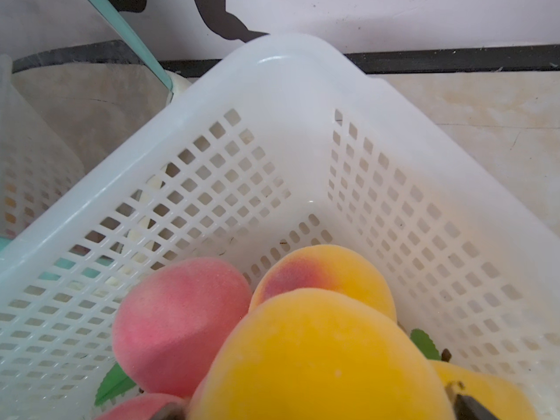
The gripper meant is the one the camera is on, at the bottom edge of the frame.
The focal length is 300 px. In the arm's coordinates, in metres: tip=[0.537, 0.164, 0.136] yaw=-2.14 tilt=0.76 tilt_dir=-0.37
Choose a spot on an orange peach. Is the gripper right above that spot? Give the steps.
Orange peach: at (332, 268)
Where the gripper would land: (350, 377)
Error right in the image ≈ -0.003 m
Error up in the image ≈ 0.056 m
Image right, in the arm's axes = (cos(yaw), sin(yaw)) = (cos(-2.14), sin(-2.14)) = (-0.539, -0.842)
Image up, in the arm's axes = (-sin(yaw), cos(yaw)) = (0.842, -0.539)
Move = error right * image right + error up * image up = -0.003 * (-0.539, -0.842) + 0.056 * (0.842, -0.539) = (0.049, -0.028) m
Goal = tip + move = (0.537, 0.164) + (0.049, -0.028) = (0.586, 0.136) m
Length of the move = sqrt(0.049^2 + (-0.028)^2) = 0.056 m
Lined up (within 0.02 m)? 0.056 >= 0.02, so no
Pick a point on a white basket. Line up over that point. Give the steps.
White basket: at (290, 154)
Where the gripper would land: (350, 377)
Error right in the image ≈ -0.031 m
Error up in the image ≈ 0.130 m
Image right, in the arm's axes = (cos(yaw), sin(yaw)) = (cos(-2.14), sin(-2.14)) = (-0.539, -0.842)
Image up, in the arm's axes = (-sin(yaw), cos(yaw)) = (0.842, -0.539)
Move = error right * image right + error up * image up = -0.031 * (-0.539, -0.842) + 0.130 * (0.842, -0.539) = (0.126, -0.044) m
Goal = tip + move = (0.537, 0.164) + (0.126, -0.044) = (0.663, 0.120) m
Length of the move = sqrt(0.126^2 + (-0.044)^2) = 0.133 m
Lined up already (within 0.02 m)? 0.133 >= 0.02, so no
